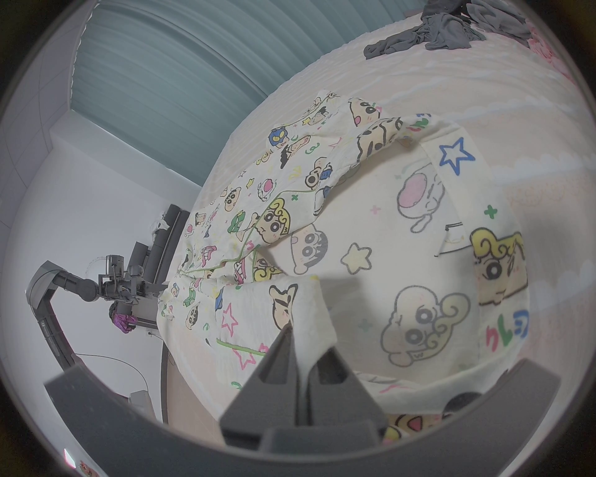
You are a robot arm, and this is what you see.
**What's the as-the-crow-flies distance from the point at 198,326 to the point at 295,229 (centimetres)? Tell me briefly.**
Measured in 3D, the distance from the point at 198,326 to the point at 295,229 is 20.2 cm.

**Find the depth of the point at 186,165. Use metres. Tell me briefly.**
The estimated depth of the point at 186,165 from the camera is 1.803 m.

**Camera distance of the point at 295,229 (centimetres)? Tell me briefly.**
The camera sees the point at 295,229 at a depth of 15.5 cm.

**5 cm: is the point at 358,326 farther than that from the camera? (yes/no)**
yes

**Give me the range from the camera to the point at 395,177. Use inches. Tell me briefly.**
The distance from the camera to the point at 395,177 is 4.2 in.

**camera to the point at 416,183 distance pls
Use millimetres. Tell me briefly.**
From the lens, the point at 416,183 is about 96 mm away.

